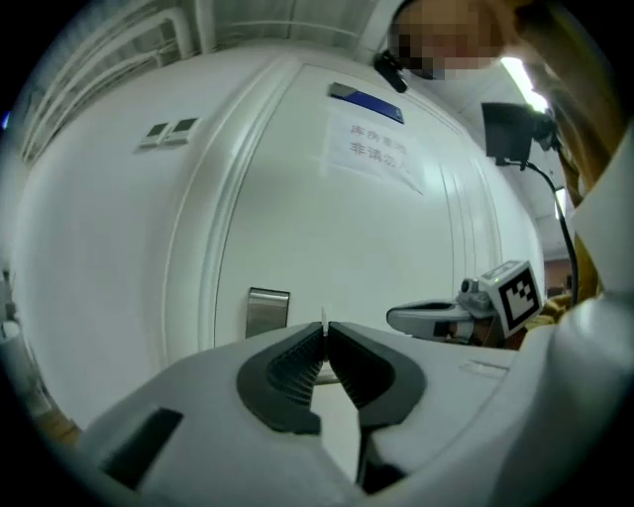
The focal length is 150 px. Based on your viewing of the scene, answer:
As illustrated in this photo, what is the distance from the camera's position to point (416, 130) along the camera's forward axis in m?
0.41

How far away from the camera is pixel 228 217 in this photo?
24.8cm

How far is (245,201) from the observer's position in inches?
10.19

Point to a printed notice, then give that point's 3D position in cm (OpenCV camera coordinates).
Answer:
[375, 150], at (15.4, -27.4, 33.9)

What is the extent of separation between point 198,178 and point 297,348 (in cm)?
32.6

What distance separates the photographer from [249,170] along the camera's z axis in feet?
0.88

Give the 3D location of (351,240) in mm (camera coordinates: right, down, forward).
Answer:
(65, -25, 290)

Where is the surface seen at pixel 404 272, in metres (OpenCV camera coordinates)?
(0.193, 0.046, 0.306)

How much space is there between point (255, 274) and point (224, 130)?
0.32 m

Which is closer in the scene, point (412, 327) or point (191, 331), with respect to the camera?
point (412, 327)

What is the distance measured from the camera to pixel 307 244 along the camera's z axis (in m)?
0.27

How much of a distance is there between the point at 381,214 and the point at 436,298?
260mm

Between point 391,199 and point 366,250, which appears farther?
point 391,199

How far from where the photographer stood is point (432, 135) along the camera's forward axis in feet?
1.40

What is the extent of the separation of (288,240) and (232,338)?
205 millimetres

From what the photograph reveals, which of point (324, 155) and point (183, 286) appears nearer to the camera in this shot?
point (183, 286)

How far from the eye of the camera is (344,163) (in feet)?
1.02

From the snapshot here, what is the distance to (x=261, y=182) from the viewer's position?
0.883ft
